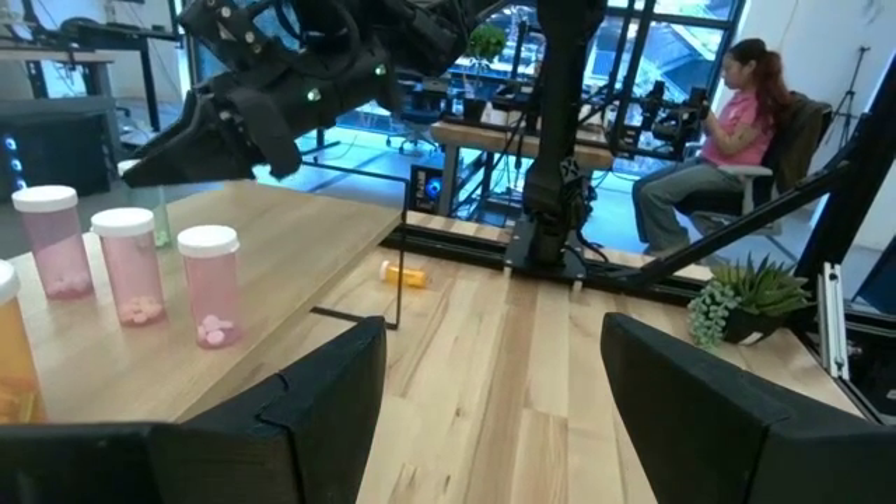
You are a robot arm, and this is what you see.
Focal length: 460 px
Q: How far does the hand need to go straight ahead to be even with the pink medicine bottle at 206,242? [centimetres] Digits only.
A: 11.5
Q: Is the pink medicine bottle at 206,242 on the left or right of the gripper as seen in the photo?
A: left
